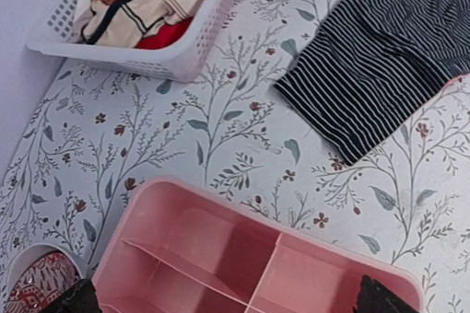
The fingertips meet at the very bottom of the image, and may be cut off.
Tell me the horizontal and vertical moves to align the end effector with the basket @ [56, 24]. (in inches)
Answer:
Left 9.5 in / up 2.9 in.
How far must the jaws travel forward to reach the level of the basket @ [56, 24]? (in inches)
Answer:
13.7 in.
Along the approach axis only, how far from the fingertips to the pink tray @ [205, 284]? (in inches)
Answer:
3.6 in.
Is the pink tray @ [205, 284] located at the right of the gripper, in this picture? True or false?
Answer:
False.
